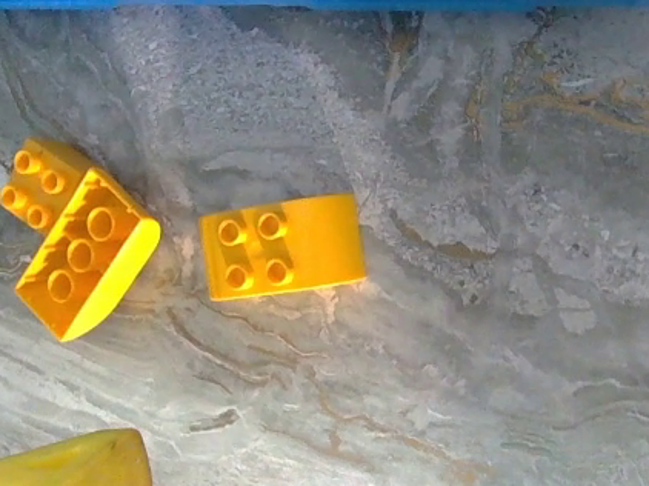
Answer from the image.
Input: Reading across the image the way English is read, which one comes earlier, the yellow lego seen at (299,243) or the yellow block seen at (102,242)?
Output: the yellow block
Input: Numbering the items starting from the image's right edge, which gets number 1, the yellow block seen at (102,242) or the yellow lego seen at (299,243)?
Output: the yellow lego
